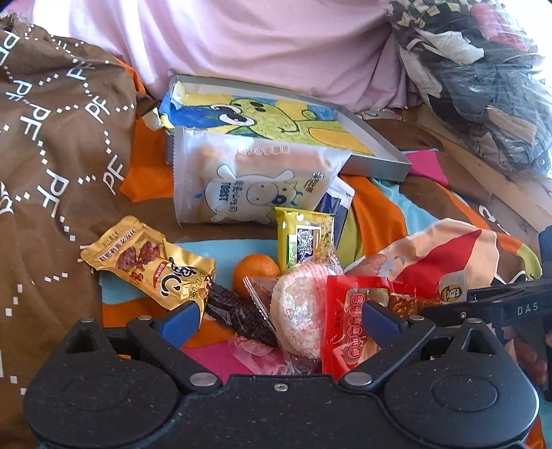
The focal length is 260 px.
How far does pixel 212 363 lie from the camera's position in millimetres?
152

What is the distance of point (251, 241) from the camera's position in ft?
0.747

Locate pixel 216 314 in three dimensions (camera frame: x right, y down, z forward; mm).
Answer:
(-43, 64, 177)

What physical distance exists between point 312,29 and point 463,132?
15.49 inches

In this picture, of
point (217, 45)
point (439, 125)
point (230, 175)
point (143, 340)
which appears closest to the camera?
point (143, 340)

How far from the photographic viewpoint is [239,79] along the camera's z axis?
1.382 ft

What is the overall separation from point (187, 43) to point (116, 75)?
189mm

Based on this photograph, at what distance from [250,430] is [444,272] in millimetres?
312

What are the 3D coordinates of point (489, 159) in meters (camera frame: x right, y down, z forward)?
(0.465, -0.153, 0.425)

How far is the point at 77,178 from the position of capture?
0.168 m

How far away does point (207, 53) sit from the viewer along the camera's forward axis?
0.365 metres

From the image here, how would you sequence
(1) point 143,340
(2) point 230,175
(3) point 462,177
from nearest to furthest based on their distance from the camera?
(1) point 143,340 < (2) point 230,175 < (3) point 462,177

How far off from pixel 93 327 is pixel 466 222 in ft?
1.456

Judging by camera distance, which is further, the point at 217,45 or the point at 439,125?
the point at 439,125

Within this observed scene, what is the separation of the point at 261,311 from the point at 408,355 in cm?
12.4

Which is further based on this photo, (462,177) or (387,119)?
(387,119)

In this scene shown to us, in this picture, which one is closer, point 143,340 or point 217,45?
point 143,340

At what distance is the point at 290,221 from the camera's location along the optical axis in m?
0.211

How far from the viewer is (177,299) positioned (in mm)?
153

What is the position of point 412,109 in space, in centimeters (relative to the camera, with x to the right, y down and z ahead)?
(38.3, -33.0, 62.5)

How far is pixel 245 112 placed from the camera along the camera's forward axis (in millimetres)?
402

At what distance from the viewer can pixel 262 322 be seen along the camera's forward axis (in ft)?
0.605

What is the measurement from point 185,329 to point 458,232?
1.214 ft
